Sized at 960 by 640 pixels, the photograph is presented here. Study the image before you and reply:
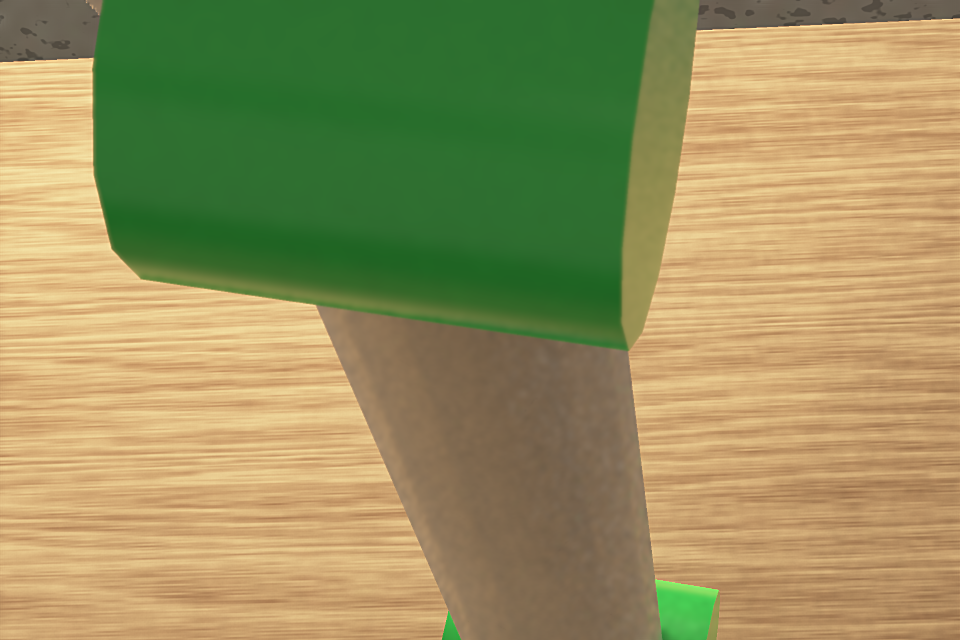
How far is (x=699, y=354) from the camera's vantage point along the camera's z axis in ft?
2.729

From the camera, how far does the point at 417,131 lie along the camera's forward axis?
26.2cm

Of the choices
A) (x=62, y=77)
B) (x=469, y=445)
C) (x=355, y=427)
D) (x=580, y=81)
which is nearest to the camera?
(x=580, y=81)

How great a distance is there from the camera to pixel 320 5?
26.3 centimetres

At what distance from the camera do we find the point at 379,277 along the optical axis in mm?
276

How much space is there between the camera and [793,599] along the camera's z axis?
783mm

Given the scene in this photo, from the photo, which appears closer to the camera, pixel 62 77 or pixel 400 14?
pixel 400 14

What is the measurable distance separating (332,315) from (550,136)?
75 millimetres

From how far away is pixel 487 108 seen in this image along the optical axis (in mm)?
259

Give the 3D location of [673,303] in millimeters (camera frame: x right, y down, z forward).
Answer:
(73, -6, 843)

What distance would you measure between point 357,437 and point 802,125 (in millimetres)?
215

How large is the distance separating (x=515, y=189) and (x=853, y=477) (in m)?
0.561

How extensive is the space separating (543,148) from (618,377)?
11.4 centimetres

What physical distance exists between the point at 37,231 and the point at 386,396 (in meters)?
0.567

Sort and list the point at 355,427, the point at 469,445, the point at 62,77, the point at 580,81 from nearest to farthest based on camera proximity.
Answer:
the point at 580,81, the point at 469,445, the point at 355,427, the point at 62,77

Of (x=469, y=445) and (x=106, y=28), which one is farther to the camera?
(x=469, y=445)

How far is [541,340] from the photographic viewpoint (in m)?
0.322

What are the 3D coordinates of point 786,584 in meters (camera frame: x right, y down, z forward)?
(0.108, 0.093, 0.785)

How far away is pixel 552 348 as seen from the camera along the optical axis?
0.326 meters

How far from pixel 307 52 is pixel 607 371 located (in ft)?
0.356

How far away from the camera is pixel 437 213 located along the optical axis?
0.265 meters

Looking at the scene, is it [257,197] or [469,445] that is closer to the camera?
[257,197]

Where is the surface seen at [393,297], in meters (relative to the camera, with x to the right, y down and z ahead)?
(-0.011, -0.003, 0.281)
